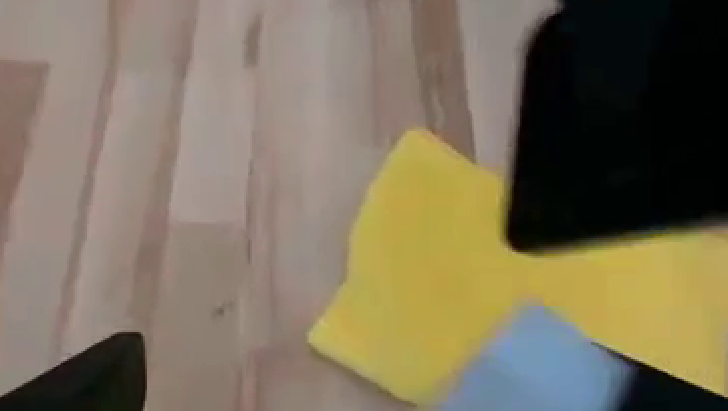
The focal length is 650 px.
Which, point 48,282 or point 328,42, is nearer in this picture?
point 48,282

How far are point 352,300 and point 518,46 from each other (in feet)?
0.73

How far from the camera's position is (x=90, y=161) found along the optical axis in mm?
363

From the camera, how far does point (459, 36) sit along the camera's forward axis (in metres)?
0.45

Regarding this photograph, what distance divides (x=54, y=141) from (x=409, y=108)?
0.22 meters

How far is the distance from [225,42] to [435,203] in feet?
0.57

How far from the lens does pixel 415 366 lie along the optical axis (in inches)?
12.65

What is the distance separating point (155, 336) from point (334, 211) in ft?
0.40

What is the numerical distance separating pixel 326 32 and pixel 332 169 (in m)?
0.11

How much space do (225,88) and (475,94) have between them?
15.8cm

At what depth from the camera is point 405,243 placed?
35.5cm

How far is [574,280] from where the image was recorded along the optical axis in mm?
363

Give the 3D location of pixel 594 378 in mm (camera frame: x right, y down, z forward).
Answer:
(32, 24, 92)

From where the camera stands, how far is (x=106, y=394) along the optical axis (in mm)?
80

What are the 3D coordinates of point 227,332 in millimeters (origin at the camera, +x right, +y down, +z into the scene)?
(-71, 65, 323)

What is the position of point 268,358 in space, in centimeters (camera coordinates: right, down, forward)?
(-4.9, 7.7, 31.9)

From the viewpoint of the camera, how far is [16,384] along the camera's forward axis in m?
0.29

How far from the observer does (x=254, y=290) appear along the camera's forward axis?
0.34 metres

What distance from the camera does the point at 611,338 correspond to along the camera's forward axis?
348 mm
